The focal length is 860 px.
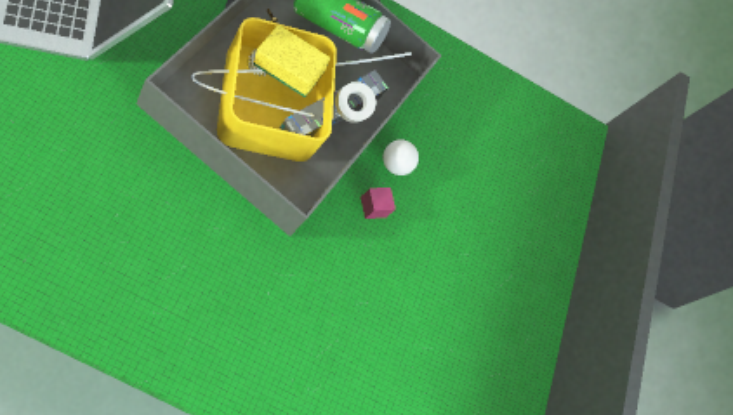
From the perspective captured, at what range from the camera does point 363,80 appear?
137.8cm

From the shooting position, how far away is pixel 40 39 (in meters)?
1.225

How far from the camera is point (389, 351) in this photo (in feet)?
4.218

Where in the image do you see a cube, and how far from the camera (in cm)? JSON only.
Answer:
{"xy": [377, 202], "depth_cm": 132.5}

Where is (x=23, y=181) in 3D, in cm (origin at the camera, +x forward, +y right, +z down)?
(115.7, -46.4, -3.6)

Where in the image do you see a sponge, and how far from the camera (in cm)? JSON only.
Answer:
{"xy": [290, 61], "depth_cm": 128.5}

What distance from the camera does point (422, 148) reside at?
1.441m

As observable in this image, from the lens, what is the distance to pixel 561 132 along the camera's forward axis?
1.577 metres

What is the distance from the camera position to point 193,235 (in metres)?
1.227

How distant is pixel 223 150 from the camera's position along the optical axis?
47.84 inches

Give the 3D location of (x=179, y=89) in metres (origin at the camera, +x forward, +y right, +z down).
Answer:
(1.295, -0.284, -0.180)

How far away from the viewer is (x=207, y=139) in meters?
1.219
